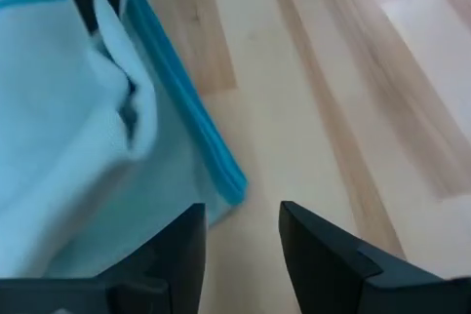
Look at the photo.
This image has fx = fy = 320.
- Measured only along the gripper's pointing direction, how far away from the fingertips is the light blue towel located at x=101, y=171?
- ~0.8 cm
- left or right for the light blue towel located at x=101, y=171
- left
